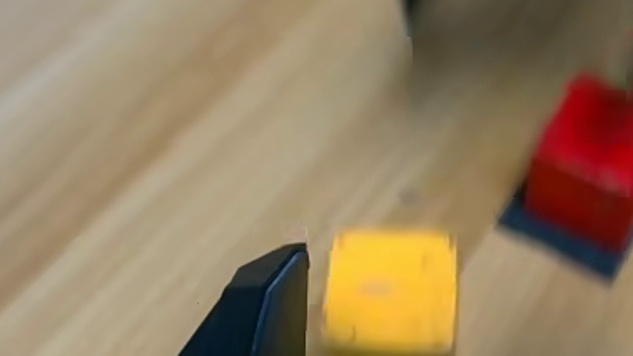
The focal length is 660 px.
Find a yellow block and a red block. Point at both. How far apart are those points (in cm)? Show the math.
Yellow block: at (391, 281), depth ≈ 20.6 cm
Red block: at (603, 147), depth ≈ 22.9 cm
Difference across the image ≈ 8.5 cm
Depth difference = 22.9 − 20.6 = 2.3 cm
Total distance = √(difference across the image² + depth difference²) = √(8.5² + 2.3²) = 8.8 cm
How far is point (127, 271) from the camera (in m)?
0.25
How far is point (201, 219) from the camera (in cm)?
26.6
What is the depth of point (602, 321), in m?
0.23
